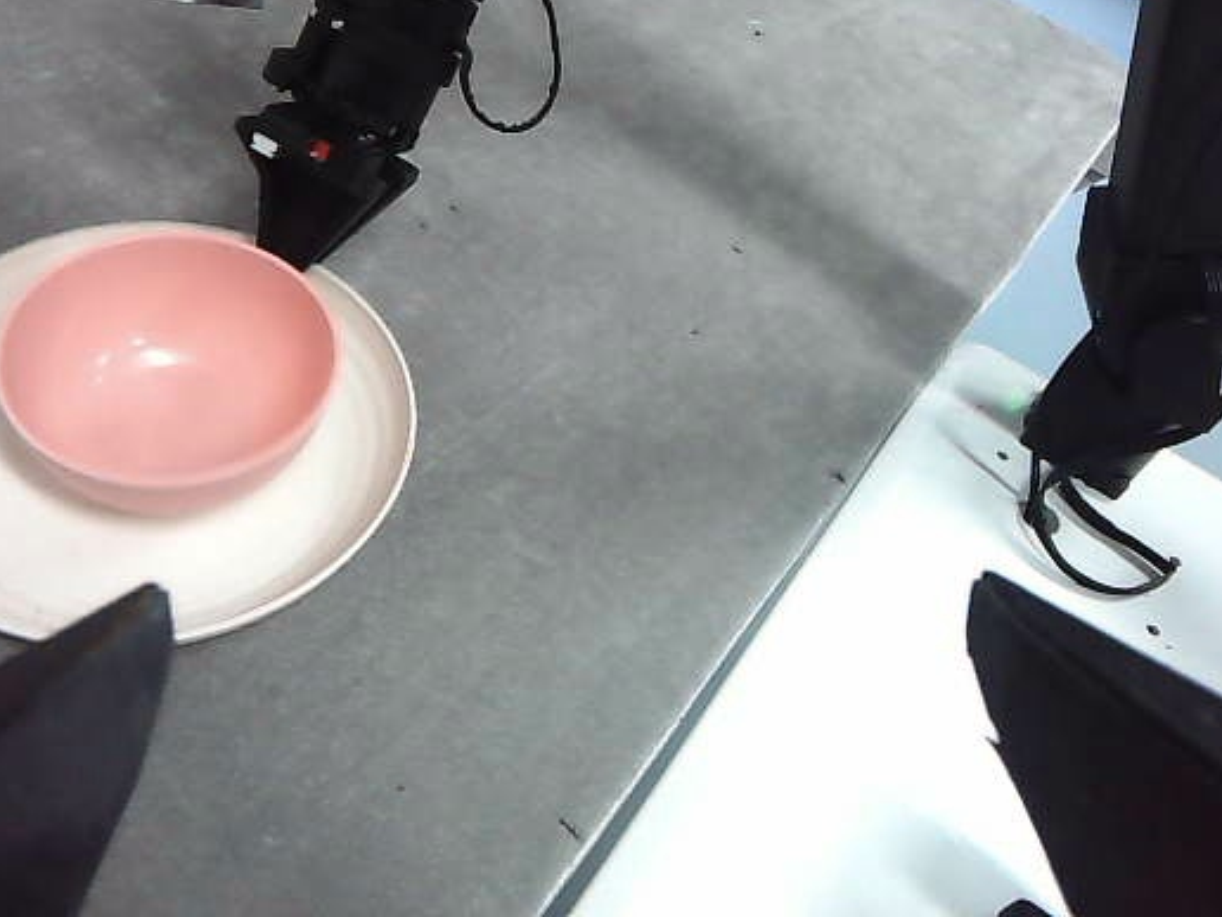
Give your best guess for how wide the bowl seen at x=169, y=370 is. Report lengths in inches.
Around 4.9 inches, I'd say.
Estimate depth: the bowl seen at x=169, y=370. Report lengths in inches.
Roughly 18.4 inches from the viewpoint.
